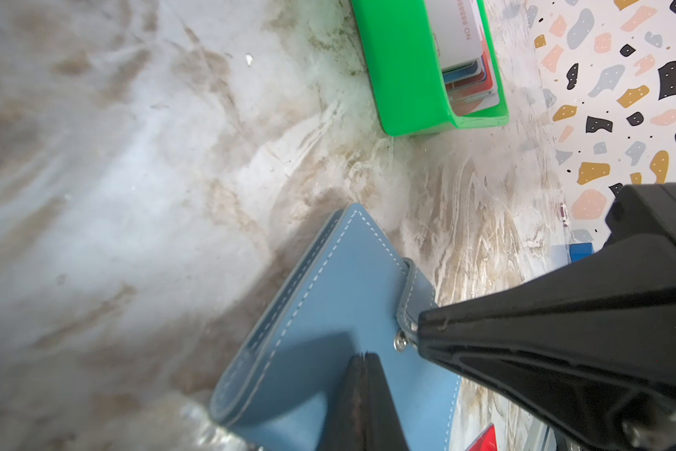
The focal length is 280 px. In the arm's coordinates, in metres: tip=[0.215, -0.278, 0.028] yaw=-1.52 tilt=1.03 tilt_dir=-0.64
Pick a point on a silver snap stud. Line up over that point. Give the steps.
Silver snap stud: pixel (399, 342)
Going straight down, the gripper lands at: (332, 361)
Error right in the picture ≈ 0.013 m
Error up in the picture ≈ 0.006 m
Picture right, in the arm's axes = (cos(yaw), sin(yaw)) = (cos(-1.52), sin(-1.52)) = (0.051, -0.999)
Picture up, in the arm's axes = (-sin(yaw), cos(yaw)) = (0.999, 0.051)
Move = error right × picture right + error up × picture up = 0.013 × (0.051, -0.999) + 0.006 × (0.999, 0.051) = (0.007, -0.013) m
Target = tip + move = (0.215, -0.278) + (0.007, -0.013) = (0.222, -0.291) m
Distance to move = √(0.007² + (-0.013)²) = 0.015 m
Lined up already (within 0.02 m)? 0.015 < 0.02, so yes
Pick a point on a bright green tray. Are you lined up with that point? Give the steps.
Bright green tray: pixel (383, 35)
Going straight down, the gripper lands at: (332, 361)
Error right in the picture ≈ 0.010 m
Error up in the picture ≈ 0.132 m
Picture right, in the arm's axes = (cos(yaw), sin(yaw)) = (cos(-1.52), sin(-1.52)) = (0.051, -0.999)
Picture up, in the arm's axes = (-sin(yaw), cos(yaw)) = (0.999, 0.051)
Move = error right × picture right + error up × picture up = 0.010 × (0.051, -0.999) + 0.132 × (0.999, 0.051) = (0.132, -0.003) m
Target = tip + move = (0.215, -0.278) + (0.132, -0.003) = (0.347, -0.281) m
Distance to move = √(0.132² + (-0.003)²) = 0.132 m
Lined up (within 0.02 m)? 0.132 ≥ 0.02, so no
